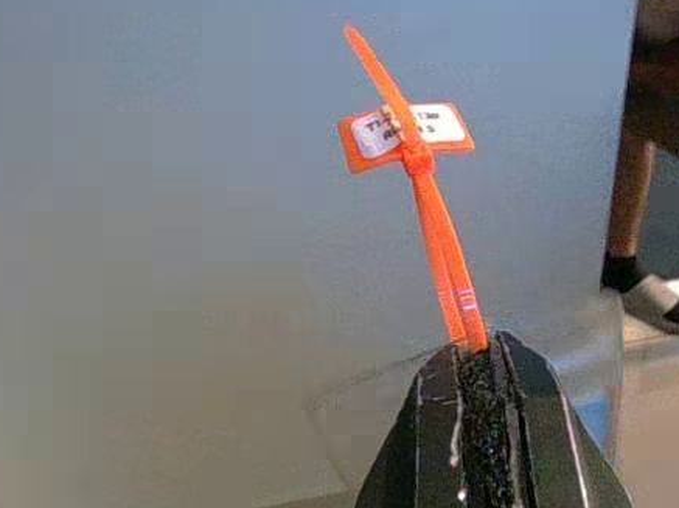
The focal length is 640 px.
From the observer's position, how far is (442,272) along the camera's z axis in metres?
0.11

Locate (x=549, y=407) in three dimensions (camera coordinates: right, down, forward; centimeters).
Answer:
(2.7, 2.0, 7.8)

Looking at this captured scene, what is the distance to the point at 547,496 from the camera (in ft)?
0.22

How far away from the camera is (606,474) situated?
0.07 metres

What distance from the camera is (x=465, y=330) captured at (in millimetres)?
101

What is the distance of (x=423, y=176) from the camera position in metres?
0.12

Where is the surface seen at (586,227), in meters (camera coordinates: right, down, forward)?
(0.292, -0.032, 0.728)

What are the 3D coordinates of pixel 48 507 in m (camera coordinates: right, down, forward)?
(-0.387, 0.340, 0.875)

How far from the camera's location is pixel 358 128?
136 mm

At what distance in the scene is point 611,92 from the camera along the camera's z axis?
667 millimetres

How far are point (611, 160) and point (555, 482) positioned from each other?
0.71 metres

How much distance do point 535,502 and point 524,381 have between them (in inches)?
0.81

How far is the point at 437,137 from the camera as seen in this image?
0.12 meters

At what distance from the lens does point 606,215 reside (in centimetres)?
72.9
